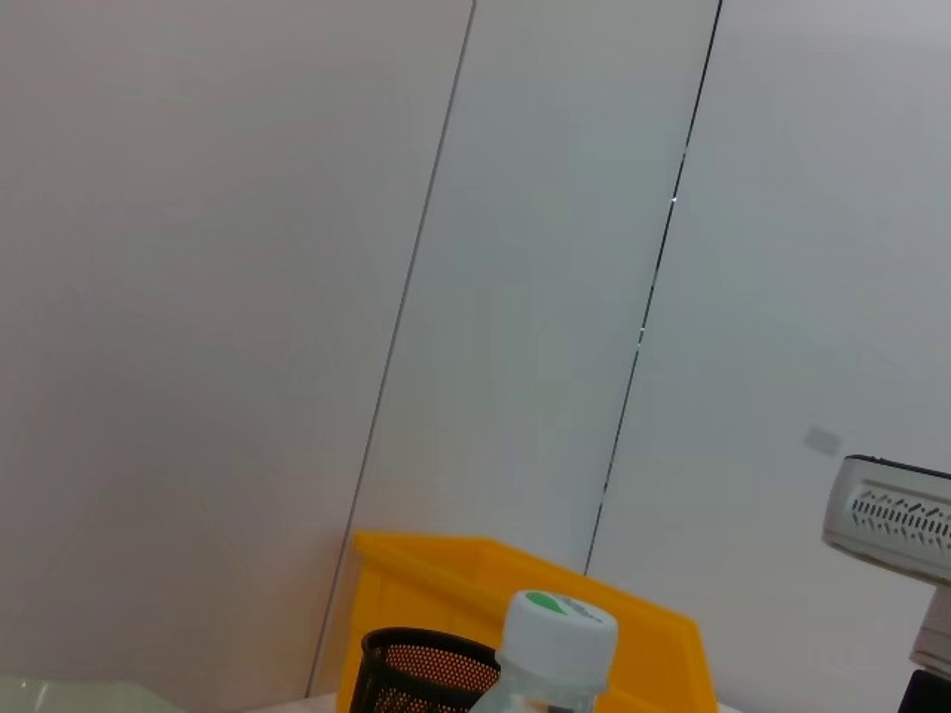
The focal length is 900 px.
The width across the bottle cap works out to 3.0 cm.
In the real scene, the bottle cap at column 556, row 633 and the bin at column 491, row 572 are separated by 45.0 cm, point to point.
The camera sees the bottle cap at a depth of 24.5 cm.
